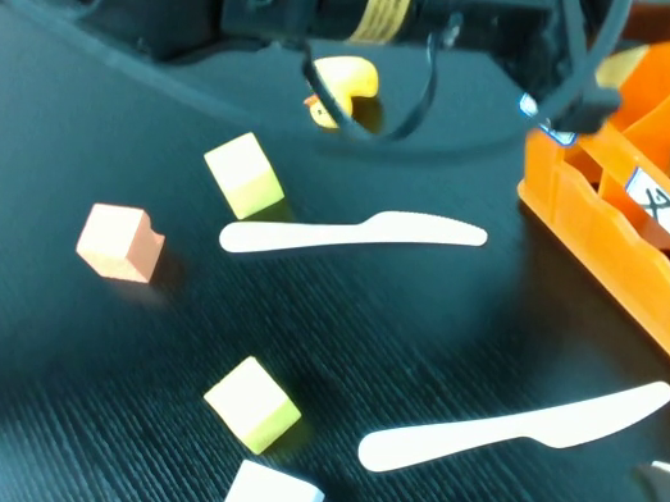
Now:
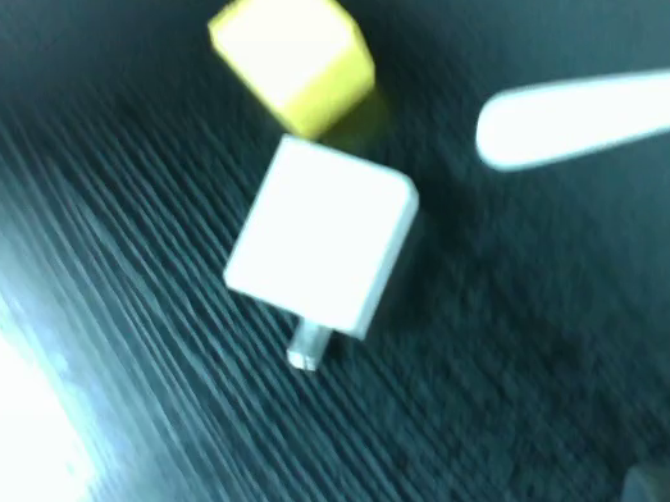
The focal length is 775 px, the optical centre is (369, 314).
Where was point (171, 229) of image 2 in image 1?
out of view
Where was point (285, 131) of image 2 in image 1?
[245, 452]
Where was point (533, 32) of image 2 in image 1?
[393, 393]
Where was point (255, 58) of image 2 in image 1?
[229, 413]
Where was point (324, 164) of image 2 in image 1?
[267, 475]
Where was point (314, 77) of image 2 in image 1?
[263, 424]
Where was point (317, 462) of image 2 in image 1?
out of view
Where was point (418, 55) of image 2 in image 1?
[326, 405]
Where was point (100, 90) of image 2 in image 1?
[132, 424]
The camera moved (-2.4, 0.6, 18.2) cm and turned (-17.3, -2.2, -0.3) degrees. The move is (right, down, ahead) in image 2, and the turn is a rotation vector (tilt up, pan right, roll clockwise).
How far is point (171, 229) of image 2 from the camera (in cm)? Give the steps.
Same point in image 1: out of view, so can't triangulate
Depth by eye ~ 27.4 cm
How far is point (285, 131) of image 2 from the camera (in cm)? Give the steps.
Same point in image 1: (245, 452)
Lens distortion: small
Corrected for the turn = (245, 452) rotated by (17.3, 2.2, 0.3) degrees = (276, 215)
Shift in y = 215 - 131 = 84 px
Pixels from centre = 215 - 314 = -99 px
Depth = (focal length * move down - pixels from centre * move ahead) / shift = (775 * 0.6 - (-99) * 18.2) / 84 = (465 - (-1801.8)) / 84 = 2266.8 / 84 = 27.0 cm
